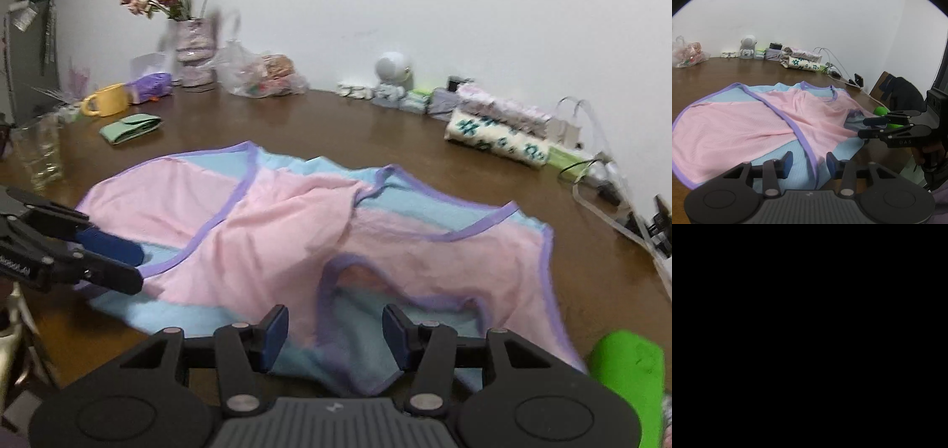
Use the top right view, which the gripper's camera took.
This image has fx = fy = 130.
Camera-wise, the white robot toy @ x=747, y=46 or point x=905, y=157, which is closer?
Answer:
Point x=905, y=157
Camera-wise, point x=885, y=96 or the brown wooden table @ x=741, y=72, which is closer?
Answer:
The brown wooden table @ x=741, y=72
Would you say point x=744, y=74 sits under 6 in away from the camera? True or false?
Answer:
False
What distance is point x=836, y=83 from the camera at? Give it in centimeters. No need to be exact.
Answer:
58 cm
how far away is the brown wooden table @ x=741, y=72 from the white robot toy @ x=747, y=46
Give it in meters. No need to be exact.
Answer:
0.28 m
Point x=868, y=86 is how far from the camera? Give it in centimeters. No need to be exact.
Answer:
124 cm
